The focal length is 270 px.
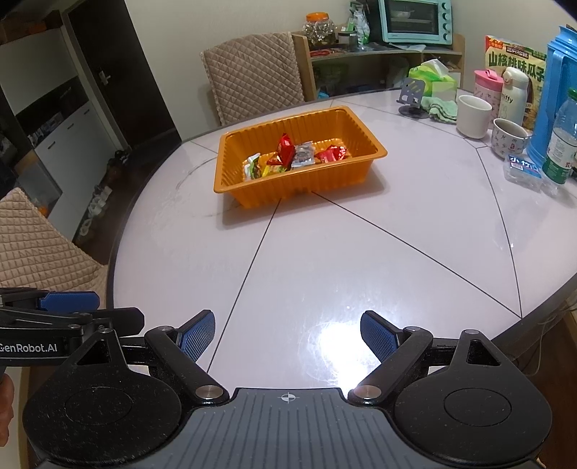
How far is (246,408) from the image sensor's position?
0.052 m

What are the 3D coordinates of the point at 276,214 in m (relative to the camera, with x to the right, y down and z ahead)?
(-0.019, -0.057, 0.436)

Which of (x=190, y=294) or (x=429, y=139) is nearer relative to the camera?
(x=190, y=294)

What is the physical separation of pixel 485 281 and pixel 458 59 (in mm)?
1459

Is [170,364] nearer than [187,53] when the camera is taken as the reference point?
Yes

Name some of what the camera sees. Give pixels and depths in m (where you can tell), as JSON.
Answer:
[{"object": "water bottle", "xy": [561, 144]}, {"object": "wrapped snacks", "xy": [296, 155], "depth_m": 0.486}, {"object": "orange plastic tray", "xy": [299, 184], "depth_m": 0.427}, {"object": "patterned cup", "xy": [509, 137]}, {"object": "white mug", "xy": [473, 115], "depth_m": 0.434}]

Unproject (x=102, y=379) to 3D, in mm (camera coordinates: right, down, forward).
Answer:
(-49, 34, 52)

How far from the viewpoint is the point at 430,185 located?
412mm

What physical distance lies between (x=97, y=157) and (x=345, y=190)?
2898mm

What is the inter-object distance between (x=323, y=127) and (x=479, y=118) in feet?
1.188

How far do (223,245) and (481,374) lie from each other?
39.7cm

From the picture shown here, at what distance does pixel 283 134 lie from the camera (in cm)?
49.6

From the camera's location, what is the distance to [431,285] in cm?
30.6

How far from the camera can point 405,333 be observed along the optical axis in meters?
0.092

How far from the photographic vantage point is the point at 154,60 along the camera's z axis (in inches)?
41.80

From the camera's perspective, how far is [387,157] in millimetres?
480

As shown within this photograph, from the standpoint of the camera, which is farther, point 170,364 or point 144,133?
point 144,133

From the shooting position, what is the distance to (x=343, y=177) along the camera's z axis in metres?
0.426
